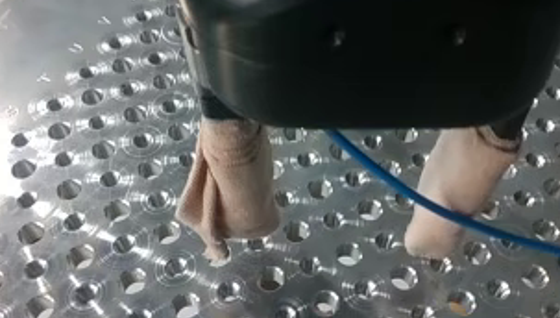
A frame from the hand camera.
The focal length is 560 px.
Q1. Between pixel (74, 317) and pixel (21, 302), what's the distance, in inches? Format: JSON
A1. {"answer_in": 0.7}

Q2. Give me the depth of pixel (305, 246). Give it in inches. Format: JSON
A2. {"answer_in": 7.6}

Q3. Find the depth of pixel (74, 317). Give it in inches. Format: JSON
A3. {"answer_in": 7.0}

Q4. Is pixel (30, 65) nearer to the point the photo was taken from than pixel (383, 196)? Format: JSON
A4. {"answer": false}

